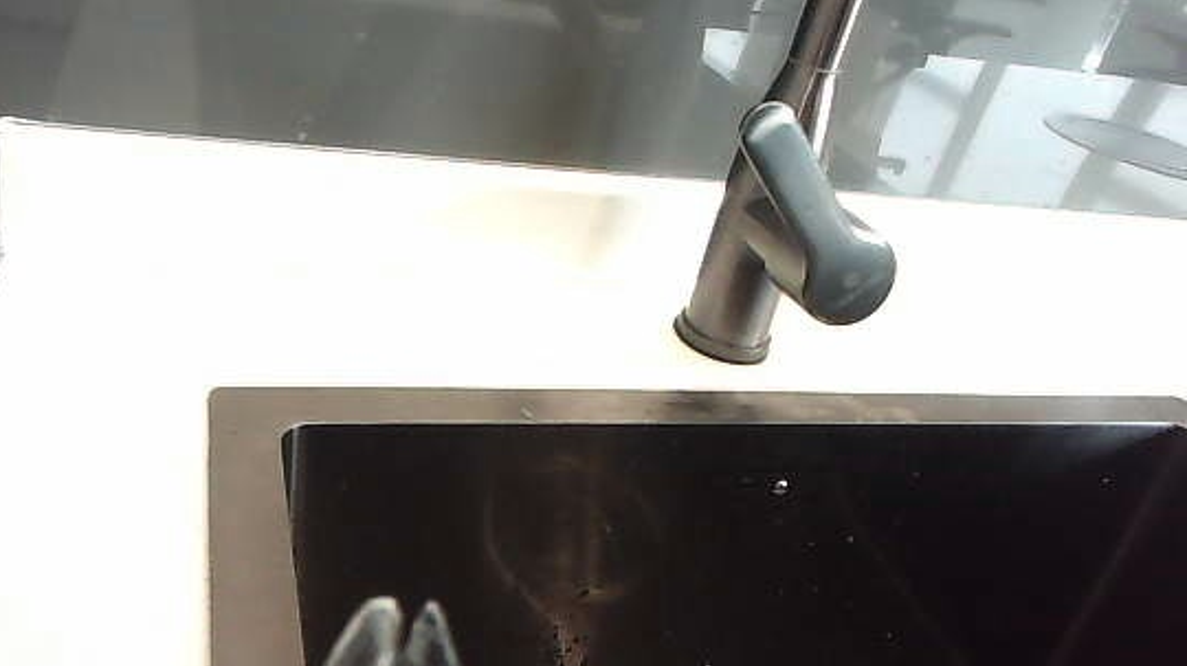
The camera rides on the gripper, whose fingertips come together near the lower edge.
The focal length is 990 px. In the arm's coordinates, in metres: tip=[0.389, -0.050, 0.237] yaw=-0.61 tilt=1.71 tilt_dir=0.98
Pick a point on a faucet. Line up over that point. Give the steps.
Faucet: pixel (783, 234)
Where the gripper would land: below the image
Error right in the image ~ 0.135 m
Error up in the image ~ 0.311 m
Image right, in the arm's axes = (cos(yaw), sin(yaw)) = (cos(-0.61), sin(-0.61)) = (0.820, -0.573)
Image up, in the arm's axes = (-sin(yaw), cos(yaw)) = (0.573, 0.820)
Move = error right * image right + error up * image up = 0.135 * (0.820, -0.573) + 0.311 * (0.573, 0.820) = (0.289, 0.178) m
New position = tip + move = (0.389, -0.050) + (0.289, 0.178) = (0.678, 0.128) m
Length of the move = sqrt(0.289**2 + 0.178**2) = 0.339 m
Lined up to begin with (within 0.02 m)? 0.339 >= 0.02, so no
